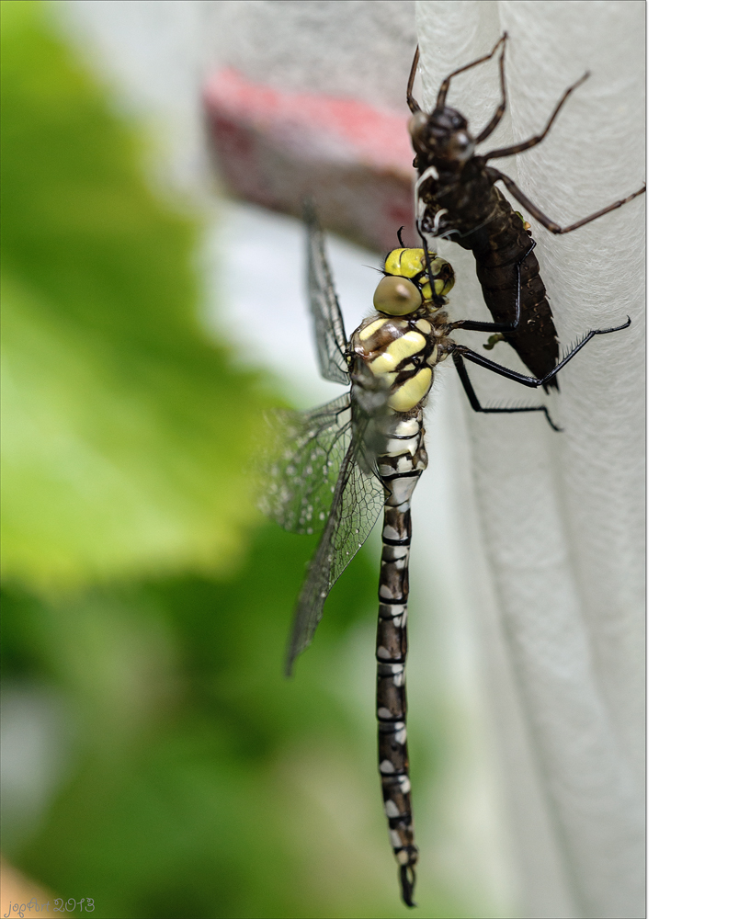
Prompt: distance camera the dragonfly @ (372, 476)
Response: 5.0 inches

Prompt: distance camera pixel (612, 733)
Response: 5.3 inches

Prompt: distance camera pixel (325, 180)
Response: 6.5 inches

